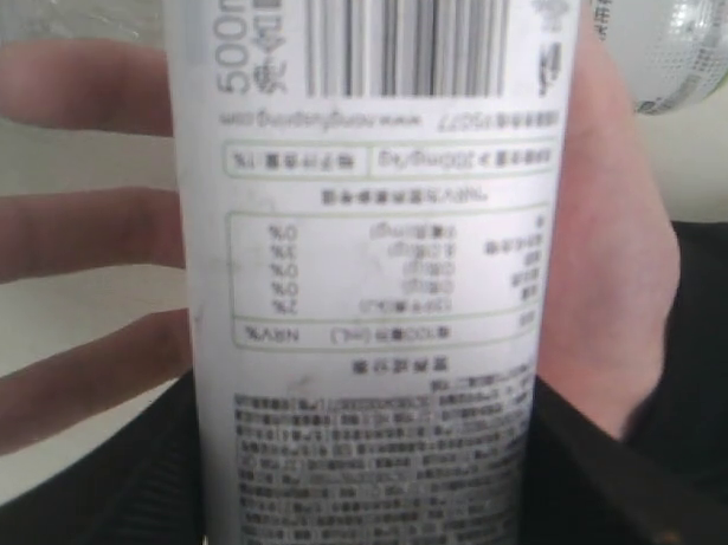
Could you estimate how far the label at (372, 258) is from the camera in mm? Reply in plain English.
The label at (372, 258) sits about 77mm away.
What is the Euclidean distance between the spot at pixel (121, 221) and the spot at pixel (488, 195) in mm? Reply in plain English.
92mm or so.
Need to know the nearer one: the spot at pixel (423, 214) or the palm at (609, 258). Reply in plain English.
Closer: the spot at pixel (423, 214)
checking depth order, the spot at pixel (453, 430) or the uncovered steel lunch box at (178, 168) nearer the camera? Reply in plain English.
The camera can't see the uncovered steel lunch box from here.
